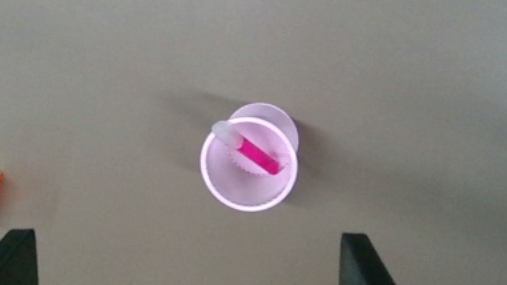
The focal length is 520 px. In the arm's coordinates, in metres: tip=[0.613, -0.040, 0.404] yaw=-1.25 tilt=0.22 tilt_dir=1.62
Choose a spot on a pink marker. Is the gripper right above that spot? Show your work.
Pink marker: at (224, 129)
Spot straight below the gripper: (289, 113)
Gap right in the picture ≈ -0.049 m
Gap up in the picture ≈ -0.003 m
Picture right, in the arm's axes = (cos(yaw), sin(yaw)) = (cos(-1.25), sin(-1.25)) = (0.315, -0.949)
Picture up, in the arm's axes = (-sin(yaw), cos(yaw)) = (0.949, 0.315)
Move = gap right · picture right + gap up · picture up = -0.049 · (0.315, -0.949) + (-0.003) · (0.949, 0.315) = (-0.018, 0.046) m
Goal = tip + move = (0.613, -0.040) + (-0.018, 0.046) = (0.595, 0.006) m
Distance to move = √((-0.018)² + 0.046²) = 0.049 m
Lined up (within 0.02 m)? 0.049 ≥ 0.02, so no
